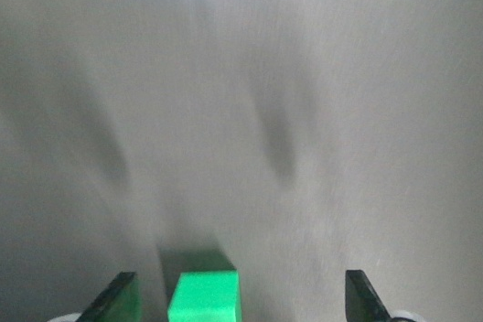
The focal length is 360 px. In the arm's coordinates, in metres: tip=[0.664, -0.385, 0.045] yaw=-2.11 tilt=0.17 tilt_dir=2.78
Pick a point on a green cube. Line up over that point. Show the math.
Green cube: at (204, 314)
Spot straight below the gripper: (245, 244)
Error right in the picture ≈ -0.020 m
Error up in the picture ≈ -0.017 m
Picture right, in the arm's axes = (cos(yaw), sin(yaw)) = (cos(-2.11), sin(-2.11)) = (-0.513, -0.858)
Picture up, in the arm's axes = (-sin(yaw), cos(yaw)) = (0.858, -0.513)
Move = error right * picture right + error up * picture up = -0.020 * (-0.513, -0.858) + (-0.017) * (0.858, -0.513) = (-0.004, 0.026) m
New position = tip + move = (0.664, -0.385) + (-0.004, 0.026) = (0.660, -0.359) m
Length of the move = sqrt((-0.004)^2 + 0.026^2) = 0.026 m
Already lined up (within 0.02 m)? 0.026 >= 0.02, so no
